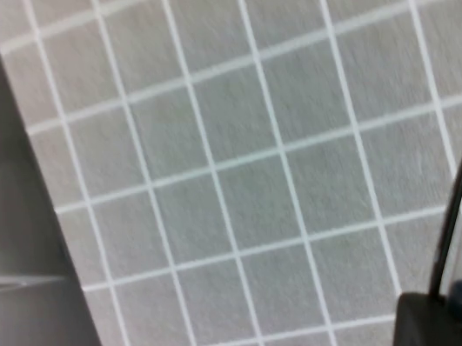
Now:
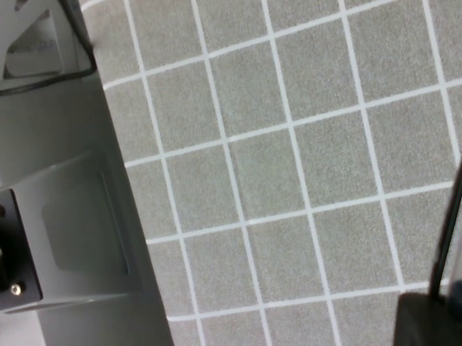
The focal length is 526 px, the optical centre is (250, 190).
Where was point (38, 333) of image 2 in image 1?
out of view
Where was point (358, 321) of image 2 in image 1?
[266, 275]
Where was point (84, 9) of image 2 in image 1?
out of view
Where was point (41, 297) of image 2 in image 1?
out of view
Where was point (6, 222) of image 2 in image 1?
out of view
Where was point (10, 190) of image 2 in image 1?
out of view
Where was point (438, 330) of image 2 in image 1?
on the gripper
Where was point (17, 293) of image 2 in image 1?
out of view
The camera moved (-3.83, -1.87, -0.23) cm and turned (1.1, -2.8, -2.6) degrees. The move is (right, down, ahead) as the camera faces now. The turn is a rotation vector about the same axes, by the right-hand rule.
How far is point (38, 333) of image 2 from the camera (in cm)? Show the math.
Same point in image 1: out of view, so can't triangulate
Depth ≈ 46.5 cm
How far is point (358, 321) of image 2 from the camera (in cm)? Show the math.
Same point in image 1: (266, 275)
Lens distortion: small
With the camera's turn undone = (266, 275) rotated by (-1.1, 2.8, 2.6) degrees = (288, 287)
Parallax in x = 288 − 358 = -70 px
Pixels from centre = 288 − 250 = 38 px
Depth = (focal length × move right − pixels from centre × move ahead) ÷ parallax = (526 × (-3.83) − 38 × (-0.23)) ÷ (-70) = (-2014.58 − (-8.74)) ÷ (-70) = -2005.84 ÷ (-70) = 28.7 cm
